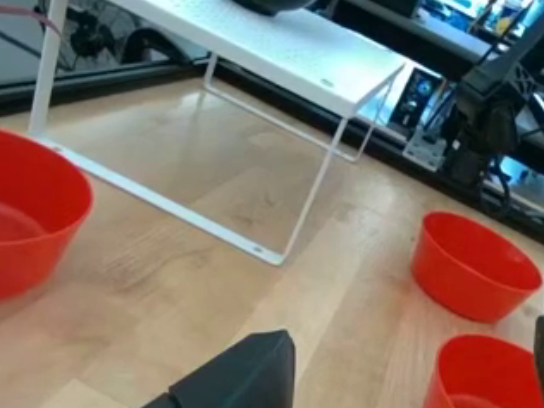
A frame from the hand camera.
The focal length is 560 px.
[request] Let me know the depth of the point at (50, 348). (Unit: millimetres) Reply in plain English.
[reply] Roughly 290 mm from the viewpoint.
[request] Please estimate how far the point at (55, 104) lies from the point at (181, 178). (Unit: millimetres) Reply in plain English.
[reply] Somewhere around 135 mm.
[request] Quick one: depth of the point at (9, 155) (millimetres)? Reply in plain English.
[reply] Maybe 356 mm.
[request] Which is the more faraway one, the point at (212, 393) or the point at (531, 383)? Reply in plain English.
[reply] That would be the point at (531, 383).
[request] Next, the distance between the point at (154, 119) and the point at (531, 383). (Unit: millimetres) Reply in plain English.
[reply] I'd say 428 mm.
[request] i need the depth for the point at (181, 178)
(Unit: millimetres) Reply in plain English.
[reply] I'd say 497 mm.
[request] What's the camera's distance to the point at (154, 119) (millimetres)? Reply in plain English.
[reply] Roughly 588 mm.
